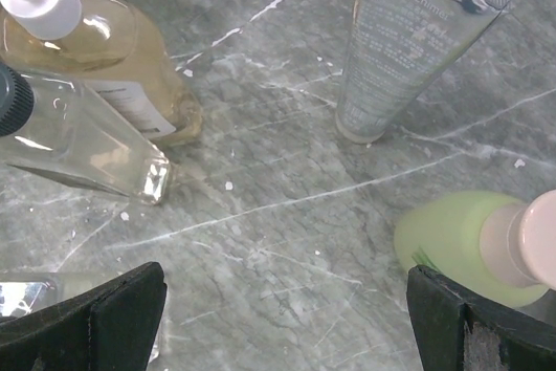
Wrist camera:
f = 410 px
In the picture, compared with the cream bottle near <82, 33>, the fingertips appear lower.
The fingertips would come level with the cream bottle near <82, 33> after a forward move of 13.1 centimetres.
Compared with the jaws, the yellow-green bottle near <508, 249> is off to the right.
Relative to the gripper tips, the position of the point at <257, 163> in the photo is higher.
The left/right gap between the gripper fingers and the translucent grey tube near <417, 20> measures 6.3 centimetres to the right.
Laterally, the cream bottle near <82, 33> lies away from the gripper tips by 11.3 centimetres to the left.
